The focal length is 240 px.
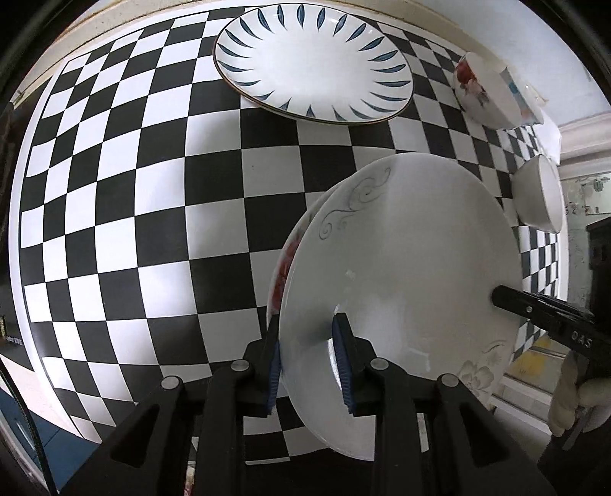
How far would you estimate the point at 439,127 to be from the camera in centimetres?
19.2

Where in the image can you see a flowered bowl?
(482, 91)

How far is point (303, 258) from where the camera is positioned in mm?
105

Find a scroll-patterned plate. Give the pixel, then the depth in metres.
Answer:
[400, 274], 0.143 metres

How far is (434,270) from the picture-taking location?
14.9 cm

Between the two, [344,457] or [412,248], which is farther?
[344,457]

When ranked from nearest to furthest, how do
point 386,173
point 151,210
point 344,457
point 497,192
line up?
1. point 386,173
2. point 151,210
3. point 344,457
4. point 497,192

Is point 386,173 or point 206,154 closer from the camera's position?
point 386,173

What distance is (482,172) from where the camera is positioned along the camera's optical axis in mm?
206

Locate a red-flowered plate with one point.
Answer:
(284, 263)

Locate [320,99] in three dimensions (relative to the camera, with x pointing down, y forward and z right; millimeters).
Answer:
(-135, 163, 11)

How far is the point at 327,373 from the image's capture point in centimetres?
12.2

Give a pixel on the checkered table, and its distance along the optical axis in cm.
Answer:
[152, 213], 14.0 cm

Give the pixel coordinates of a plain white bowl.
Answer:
[539, 194]

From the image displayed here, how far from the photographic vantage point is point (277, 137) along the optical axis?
158mm

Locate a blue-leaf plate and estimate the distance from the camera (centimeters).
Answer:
(313, 60), 16.4 centimeters

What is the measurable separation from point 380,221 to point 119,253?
0.603ft

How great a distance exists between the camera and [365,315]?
0.449ft

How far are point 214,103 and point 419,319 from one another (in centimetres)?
22.9

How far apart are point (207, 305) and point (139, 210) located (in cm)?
8.8

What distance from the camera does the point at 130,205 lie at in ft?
0.44

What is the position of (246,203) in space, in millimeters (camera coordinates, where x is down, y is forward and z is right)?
(-38, 154, -42)

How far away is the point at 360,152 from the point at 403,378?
0.17 metres
